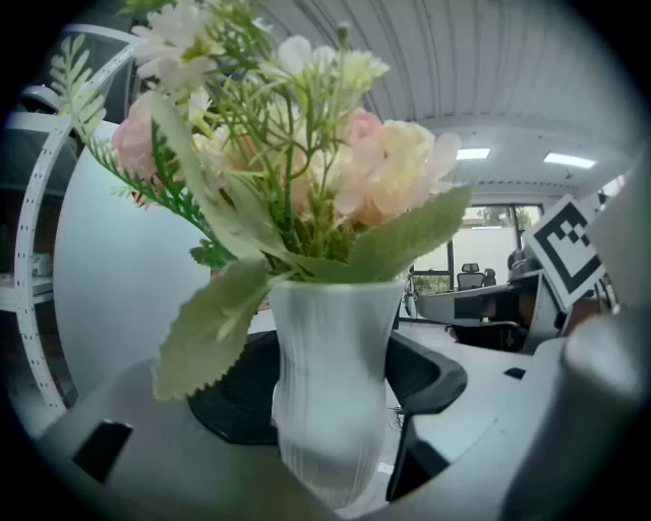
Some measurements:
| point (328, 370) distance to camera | 6.2 cm |
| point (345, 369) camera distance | 6.2 cm |
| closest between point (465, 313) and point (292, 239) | point (292, 239) |
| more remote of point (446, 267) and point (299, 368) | point (446, 267) |
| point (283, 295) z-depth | 6.4 cm |
